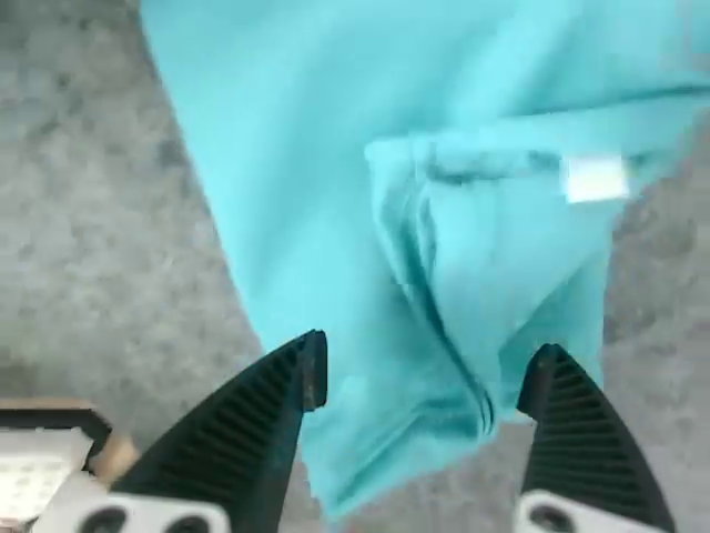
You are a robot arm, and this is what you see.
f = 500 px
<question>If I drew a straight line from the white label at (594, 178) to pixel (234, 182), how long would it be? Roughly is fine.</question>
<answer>approximately 0.11m</answer>
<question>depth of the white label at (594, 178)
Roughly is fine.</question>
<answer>approximately 0.15m</answer>
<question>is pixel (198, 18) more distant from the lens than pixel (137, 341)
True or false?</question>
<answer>false</answer>
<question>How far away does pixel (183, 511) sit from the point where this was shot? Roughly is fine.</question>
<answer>approximately 0.07m</answer>
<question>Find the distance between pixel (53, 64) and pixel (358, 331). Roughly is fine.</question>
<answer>approximately 0.13m</answer>
